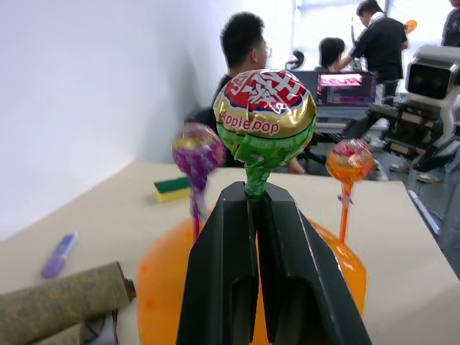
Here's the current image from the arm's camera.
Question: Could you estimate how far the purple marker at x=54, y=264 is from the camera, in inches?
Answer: Looks like 18 in.

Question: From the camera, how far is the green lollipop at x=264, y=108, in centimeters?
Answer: 8 cm.

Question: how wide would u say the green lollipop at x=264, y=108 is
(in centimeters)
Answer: Roughly 3 cm.

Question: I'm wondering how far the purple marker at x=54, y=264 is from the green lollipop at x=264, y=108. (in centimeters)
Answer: Around 52 cm, point to point.

